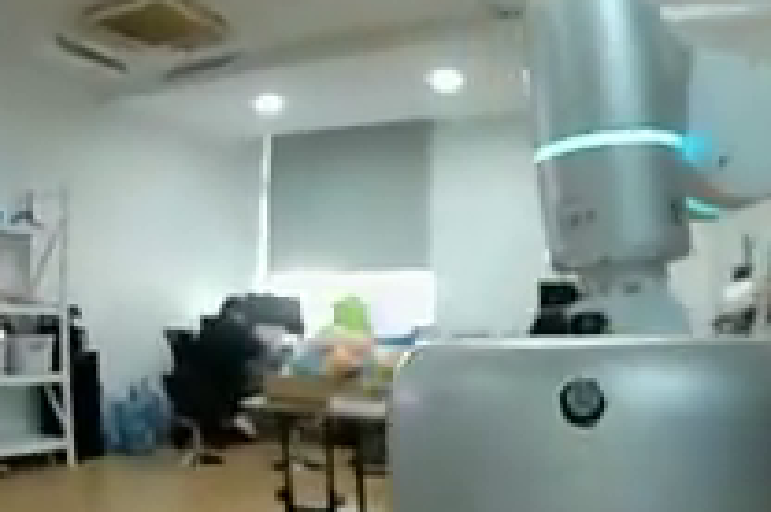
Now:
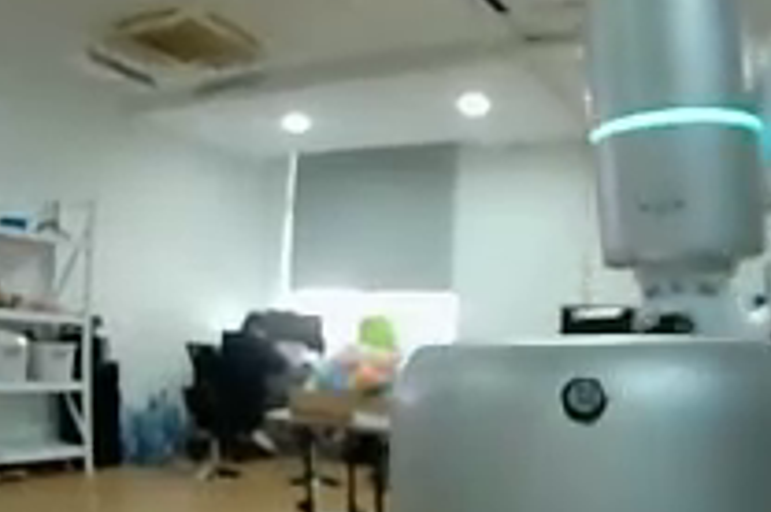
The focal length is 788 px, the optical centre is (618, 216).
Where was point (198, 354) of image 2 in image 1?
[176, 341]
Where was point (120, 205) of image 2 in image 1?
[93, 193]
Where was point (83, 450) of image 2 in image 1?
[65, 443]
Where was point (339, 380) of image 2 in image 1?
[314, 364]
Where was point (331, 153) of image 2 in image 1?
[304, 134]
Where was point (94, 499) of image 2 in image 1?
[78, 492]
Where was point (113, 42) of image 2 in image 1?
[81, 29]
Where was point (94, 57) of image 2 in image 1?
[63, 44]
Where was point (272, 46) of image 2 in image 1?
[241, 27]
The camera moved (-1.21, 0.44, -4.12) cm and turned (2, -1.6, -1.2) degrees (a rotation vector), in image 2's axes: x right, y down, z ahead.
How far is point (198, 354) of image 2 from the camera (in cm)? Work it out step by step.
Match in image 1: (176, 341)
Lens distortion: too large to triangulate
Depth by eye: about 514.4 cm
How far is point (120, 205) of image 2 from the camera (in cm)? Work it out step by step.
Match in image 1: (93, 193)
Lens distortion: too large to triangulate
Depth by eye: about 473.1 cm
